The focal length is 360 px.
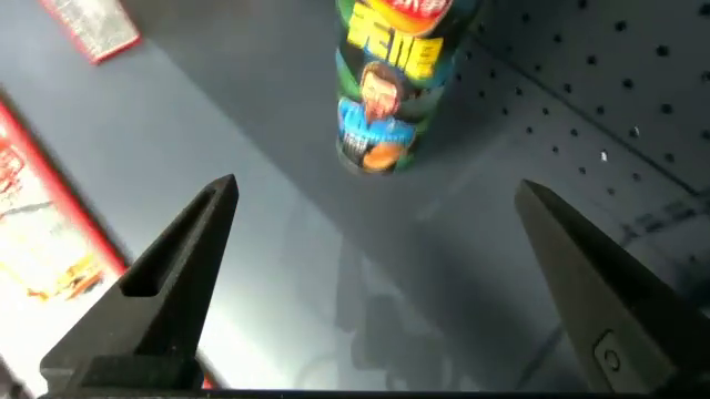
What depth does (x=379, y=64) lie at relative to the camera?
0.19 m

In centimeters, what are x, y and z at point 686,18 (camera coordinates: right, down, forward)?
(17.3, -9.5, 18.7)

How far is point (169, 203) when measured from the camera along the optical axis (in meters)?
0.28

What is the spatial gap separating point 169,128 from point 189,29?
0.354 feet

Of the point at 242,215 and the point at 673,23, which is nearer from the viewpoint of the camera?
the point at 673,23

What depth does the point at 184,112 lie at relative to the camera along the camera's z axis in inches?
12.11

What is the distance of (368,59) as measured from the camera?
0.632ft

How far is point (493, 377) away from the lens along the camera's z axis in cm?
25.1

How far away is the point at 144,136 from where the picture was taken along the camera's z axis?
29.6 cm

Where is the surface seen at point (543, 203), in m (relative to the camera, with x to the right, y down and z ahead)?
(0.055, 0.001, 0.106)

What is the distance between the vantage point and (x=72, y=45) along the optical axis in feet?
1.06

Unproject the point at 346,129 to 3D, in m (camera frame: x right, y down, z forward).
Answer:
(-0.005, -0.050, 0.259)

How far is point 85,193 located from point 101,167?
0.90 inches

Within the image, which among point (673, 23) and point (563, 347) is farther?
point (563, 347)

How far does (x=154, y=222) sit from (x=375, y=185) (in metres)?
0.17

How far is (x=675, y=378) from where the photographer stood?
0.207 feet

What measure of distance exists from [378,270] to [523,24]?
20.3cm

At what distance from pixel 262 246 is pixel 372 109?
13.2cm

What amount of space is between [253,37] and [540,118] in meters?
0.27

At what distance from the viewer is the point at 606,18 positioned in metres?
0.21

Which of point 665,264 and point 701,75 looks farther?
point 665,264
